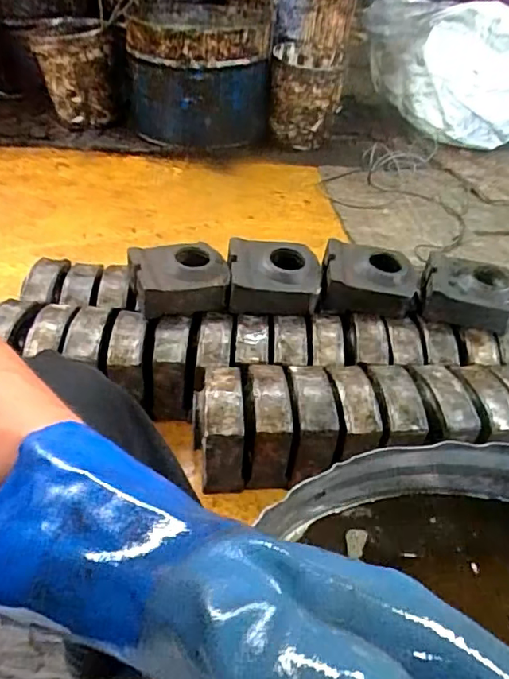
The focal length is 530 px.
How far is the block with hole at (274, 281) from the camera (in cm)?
110.3
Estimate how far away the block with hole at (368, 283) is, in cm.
110.2
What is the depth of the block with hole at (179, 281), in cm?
107.5
